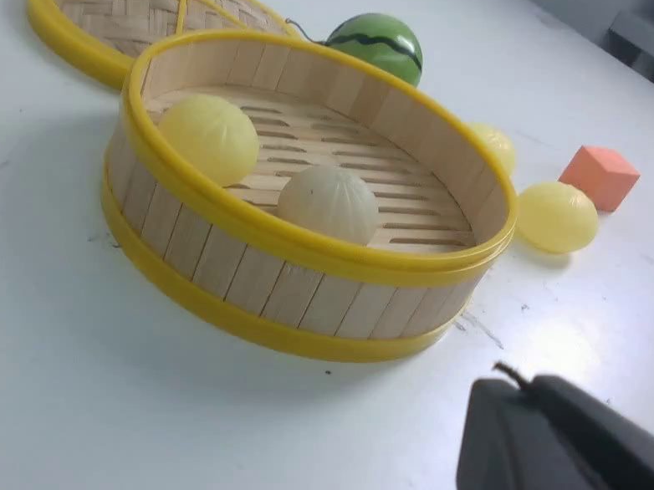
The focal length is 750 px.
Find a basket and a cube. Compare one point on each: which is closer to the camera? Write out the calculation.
Basket: at (270, 228), depth ≈ 32.6 cm
Cube: at (600, 176), depth ≈ 56.9 cm
Compare the depths: 32.6 < 56.9
Closer to the camera: basket
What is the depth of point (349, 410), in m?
0.35
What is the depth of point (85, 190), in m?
0.41
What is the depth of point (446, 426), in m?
0.36
